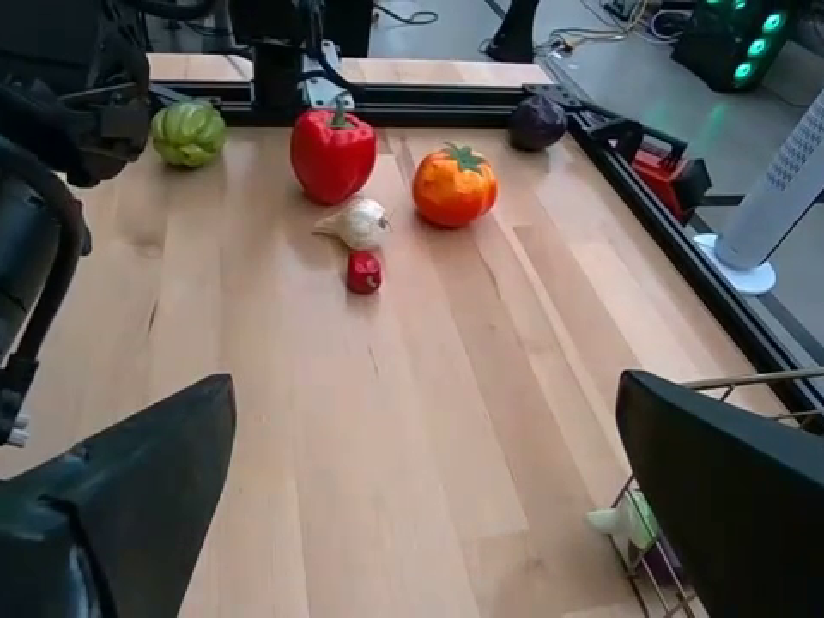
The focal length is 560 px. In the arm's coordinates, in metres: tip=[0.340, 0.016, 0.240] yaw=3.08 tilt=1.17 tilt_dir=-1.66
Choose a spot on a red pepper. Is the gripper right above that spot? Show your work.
Red pepper: at (332, 153)
Going straight down, the gripper lands: below the image
Error right in the image ≈ -0.032 m
Error up in the image ≈ 0.398 m
Image right, in the arm's axes = (cos(yaw), sin(yaw)) = (cos(3.08), sin(3.08)) = (-0.998, 0.062)
Image up, in the arm's axes = (-sin(yaw), cos(yaw)) = (-0.062, -0.998)
Move = error right × image right + error up × image up = -0.032 × (-0.998, 0.062) + 0.398 × (-0.062, -0.998) = (0.007, -0.399) m
Goal = tip + move = (0.340, 0.016) + (0.007, -0.399) = (0.347, -0.383) m
Length of the move = √(0.007² + (-0.399)²) = 0.399 m
Lined up (within 0.02 m)? 0.399 ≥ 0.02, so no
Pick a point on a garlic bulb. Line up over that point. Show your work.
Garlic bulb: at (357, 218)
Going straight down, the gripper lands: below the image
Error right in the image ≈ -0.005 m
Error up in the image ≈ 0.342 m
Image right, in the arm's axes = (cos(yaw), sin(yaw)) = (cos(3.08), sin(3.08)) = (-0.998, 0.062)
Image up, in the arm's axes = (-sin(yaw), cos(yaw)) = (-0.062, -0.998)
Move = error right × image right + error up × image up = -0.005 × (-0.998, 0.062) + 0.342 × (-0.062, -0.998) = (-0.016, -0.342) m
Goal = tip + move = (0.340, 0.016) + (-0.016, -0.342) = (0.324, -0.326) m
Length of the move = √((-0.016)² + (-0.342)²) = 0.342 m
Lined up to begin with (within 0.02 m)? 0.342 ≥ 0.02, so no
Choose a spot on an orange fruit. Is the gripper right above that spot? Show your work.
Orange fruit: at (454, 186)
Going straight down, the gripper lands: below the image
Error right in the image ≈ 0.081 m
Error up in the image ≈ 0.386 m
Image right, in the arm's axes = (cos(yaw), sin(yaw)) = (cos(3.08), sin(3.08)) = (-0.998, 0.062)
Image up, in the arm's axes = (-sin(yaw), cos(yaw)) = (-0.062, -0.998)
Move = error right × image right + error up × image up = 0.081 × (-0.998, 0.062) + 0.386 × (-0.062, -0.998) = (-0.105, -0.380) m
Goal = tip + move = (0.340, 0.016) + (-0.105, -0.380) = (0.235, -0.364) m
Length of the move = √((-0.105)² + (-0.380)²) = 0.394 m
Lined up (within 0.02 m)? 0.394 ≥ 0.02, so no
